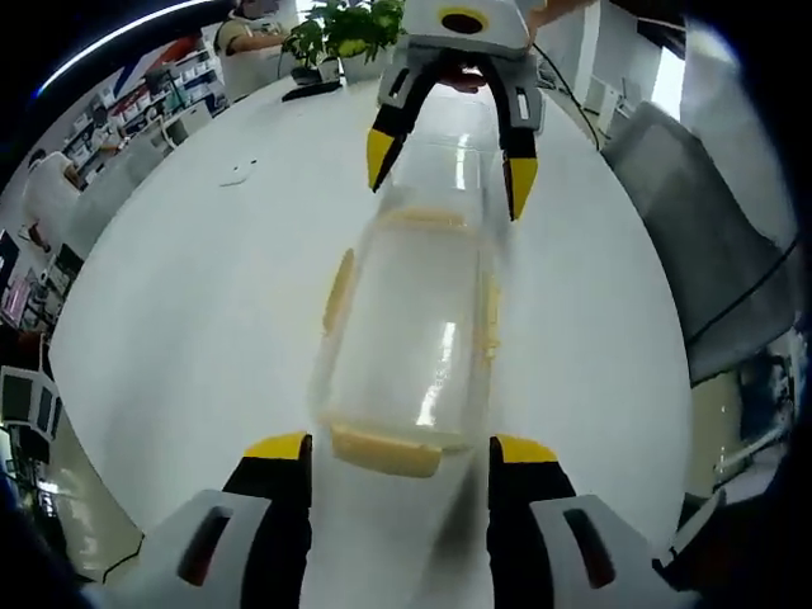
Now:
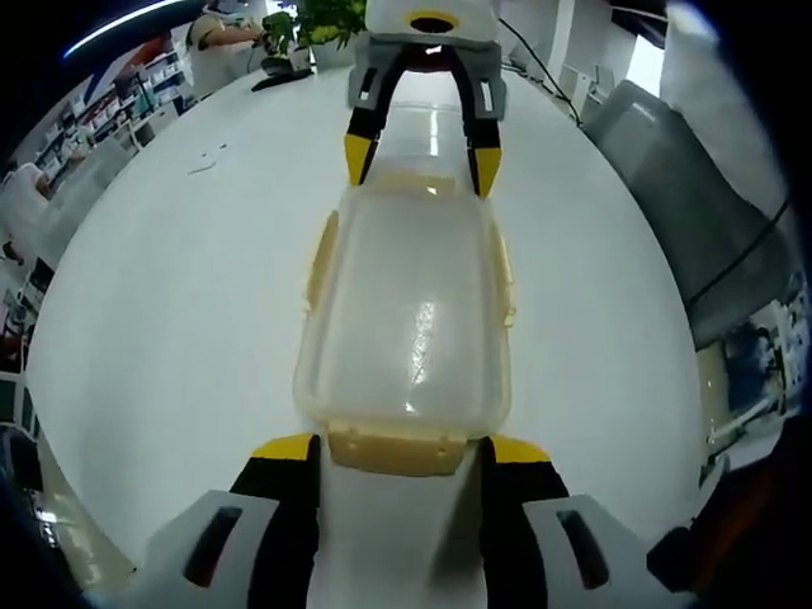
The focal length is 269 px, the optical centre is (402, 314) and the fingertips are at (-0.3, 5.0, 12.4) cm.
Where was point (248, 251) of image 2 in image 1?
[274, 270]
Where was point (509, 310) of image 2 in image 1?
[491, 343]
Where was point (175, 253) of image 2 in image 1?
[206, 263]
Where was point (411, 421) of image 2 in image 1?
[400, 428]
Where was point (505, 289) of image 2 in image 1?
[488, 327]
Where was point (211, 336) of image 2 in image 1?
[236, 343]
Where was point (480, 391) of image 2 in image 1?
[459, 408]
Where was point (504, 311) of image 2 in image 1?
[487, 344]
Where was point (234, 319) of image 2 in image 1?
[258, 330]
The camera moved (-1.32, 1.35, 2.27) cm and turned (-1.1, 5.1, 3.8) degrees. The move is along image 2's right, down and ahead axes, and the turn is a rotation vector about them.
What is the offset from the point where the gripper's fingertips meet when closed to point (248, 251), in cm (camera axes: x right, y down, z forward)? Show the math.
Match in image 1: (274, 270)
Lens distortion: too large to triangulate
Depth by eye ≈ 17.7 cm
Right of the camera ≈ -11.8 cm
Down from the camera ≈ -4.8 cm
From the fingertips = (right, down, depth) - fingertips = (-11.8, -4.8, 17.7) - (-0.3, 5.0, 12.4) = (-11.5, -9.8, 5.3) cm
Would the fingertips close on that exact spot? no
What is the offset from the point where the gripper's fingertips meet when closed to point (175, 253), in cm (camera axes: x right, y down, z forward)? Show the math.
Match in image 1: (206, 263)
Lens distortion: too large to triangulate
Depth by eye ≈ 18.0 cm
Right of the camera ≈ -21.4 cm
Down from the camera ≈ -5.7 cm
From the fingertips = (right, down, depth) - fingertips = (-21.4, -5.7, 18.0) - (-0.3, 5.0, 12.4) = (-21.1, -10.7, 5.6) cm
Would the fingertips close on that exact spot? no
